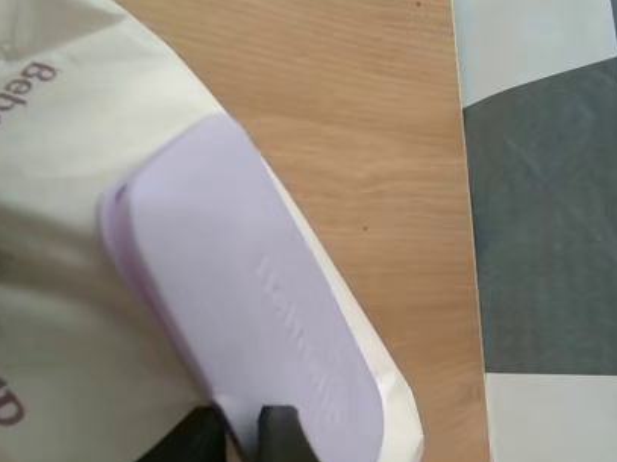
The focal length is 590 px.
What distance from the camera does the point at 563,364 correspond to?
0.30 meters

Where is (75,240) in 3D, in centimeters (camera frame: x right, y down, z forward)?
(-4.3, 0.2, 10.9)

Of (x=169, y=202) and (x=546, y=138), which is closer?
(x=169, y=202)

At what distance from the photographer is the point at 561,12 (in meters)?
0.31

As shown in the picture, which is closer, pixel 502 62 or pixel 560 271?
pixel 560 271

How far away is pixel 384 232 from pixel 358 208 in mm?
20

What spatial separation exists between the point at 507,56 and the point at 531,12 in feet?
0.08

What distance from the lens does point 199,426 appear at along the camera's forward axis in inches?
3.99

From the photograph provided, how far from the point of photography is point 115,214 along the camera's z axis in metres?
0.10

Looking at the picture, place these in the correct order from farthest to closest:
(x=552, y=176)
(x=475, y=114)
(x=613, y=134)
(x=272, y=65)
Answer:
(x=475, y=114) → (x=552, y=176) → (x=613, y=134) → (x=272, y=65)

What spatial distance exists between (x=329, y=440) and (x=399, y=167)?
20.5 centimetres

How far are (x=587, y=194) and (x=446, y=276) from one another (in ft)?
0.27

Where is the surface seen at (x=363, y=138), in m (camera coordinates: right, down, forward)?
(0.027, -0.045, 0.294)

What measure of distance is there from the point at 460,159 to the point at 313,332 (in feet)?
0.79

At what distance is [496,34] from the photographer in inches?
13.20

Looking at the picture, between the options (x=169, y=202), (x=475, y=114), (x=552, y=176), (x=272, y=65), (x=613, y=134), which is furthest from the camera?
(x=475, y=114)

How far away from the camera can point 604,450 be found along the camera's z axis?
0.904 ft

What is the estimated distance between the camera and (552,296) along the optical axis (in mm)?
304

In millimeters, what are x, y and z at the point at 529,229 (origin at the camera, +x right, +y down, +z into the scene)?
(119, -1, 316)

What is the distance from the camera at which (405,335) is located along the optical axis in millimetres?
291

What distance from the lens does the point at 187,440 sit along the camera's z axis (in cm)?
9.5

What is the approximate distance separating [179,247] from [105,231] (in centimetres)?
1.3
